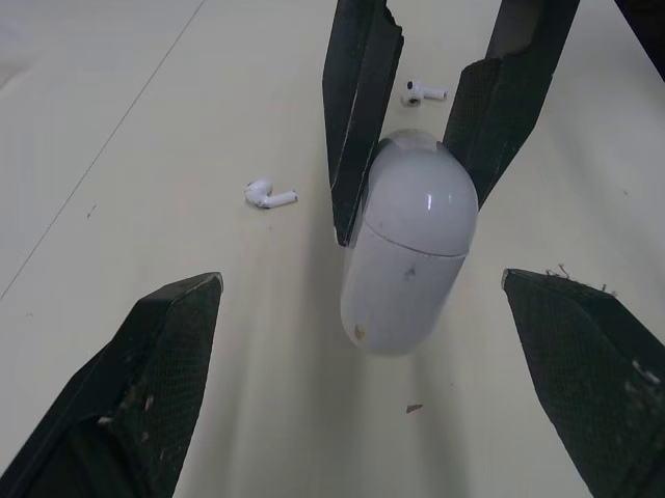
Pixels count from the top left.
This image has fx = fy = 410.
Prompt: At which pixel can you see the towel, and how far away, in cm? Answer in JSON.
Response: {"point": null, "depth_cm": null}

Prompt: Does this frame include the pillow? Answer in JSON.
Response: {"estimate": false}

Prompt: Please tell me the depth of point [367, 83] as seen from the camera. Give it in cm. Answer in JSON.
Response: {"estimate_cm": 8.5}

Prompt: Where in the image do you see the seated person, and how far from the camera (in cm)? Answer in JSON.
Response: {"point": null, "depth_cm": null}

